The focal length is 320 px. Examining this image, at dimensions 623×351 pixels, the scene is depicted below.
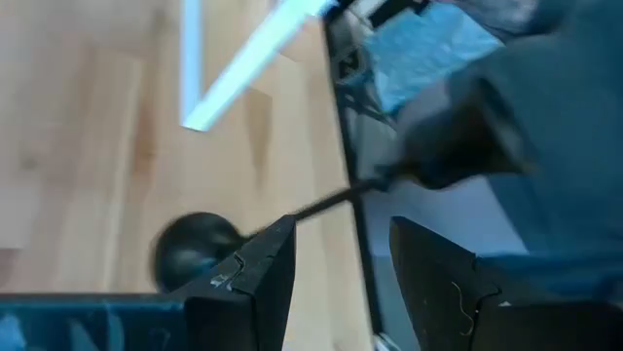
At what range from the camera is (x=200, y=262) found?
0.655 feet

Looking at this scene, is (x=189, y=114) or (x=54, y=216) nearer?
(x=54, y=216)

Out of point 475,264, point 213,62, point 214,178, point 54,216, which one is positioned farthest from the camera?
point 213,62

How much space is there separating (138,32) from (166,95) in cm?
6.0

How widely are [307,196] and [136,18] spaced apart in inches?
8.74

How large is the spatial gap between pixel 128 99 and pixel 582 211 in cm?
54.7

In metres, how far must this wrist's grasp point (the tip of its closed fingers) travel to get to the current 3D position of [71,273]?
0.167

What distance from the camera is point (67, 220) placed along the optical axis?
7.36 inches

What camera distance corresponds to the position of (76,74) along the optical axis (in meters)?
0.221

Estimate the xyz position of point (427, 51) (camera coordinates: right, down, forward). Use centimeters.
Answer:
(89.7, -99.8, 246.3)

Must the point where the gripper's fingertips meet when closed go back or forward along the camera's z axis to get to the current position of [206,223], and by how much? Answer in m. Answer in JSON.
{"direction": "forward", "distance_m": 0.113}

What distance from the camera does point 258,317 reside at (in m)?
0.061

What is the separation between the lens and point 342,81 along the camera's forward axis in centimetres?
41.4

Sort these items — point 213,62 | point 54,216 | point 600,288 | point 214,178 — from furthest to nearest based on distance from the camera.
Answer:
point 600,288, point 213,62, point 214,178, point 54,216

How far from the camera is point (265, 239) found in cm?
8.4

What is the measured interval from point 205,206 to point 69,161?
0.303 feet

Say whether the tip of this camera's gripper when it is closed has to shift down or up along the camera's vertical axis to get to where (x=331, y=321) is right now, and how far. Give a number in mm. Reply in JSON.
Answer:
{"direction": "down", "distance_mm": 112}

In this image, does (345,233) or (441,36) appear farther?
(441,36)

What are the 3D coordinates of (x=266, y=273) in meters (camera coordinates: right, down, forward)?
(-0.010, 0.020, 0.066)

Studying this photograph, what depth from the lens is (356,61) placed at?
405mm

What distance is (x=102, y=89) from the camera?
23.0 centimetres

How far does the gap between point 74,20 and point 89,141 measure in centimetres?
9.9

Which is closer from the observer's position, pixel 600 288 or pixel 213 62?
pixel 213 62

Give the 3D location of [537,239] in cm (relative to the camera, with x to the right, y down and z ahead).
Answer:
(34.0, 9.2, 47.3)

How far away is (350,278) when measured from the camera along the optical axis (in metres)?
0.323

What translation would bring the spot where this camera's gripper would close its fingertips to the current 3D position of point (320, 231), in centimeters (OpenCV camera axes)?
(-0.3, 3.5, 21.1)

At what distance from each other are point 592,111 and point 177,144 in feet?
1.635
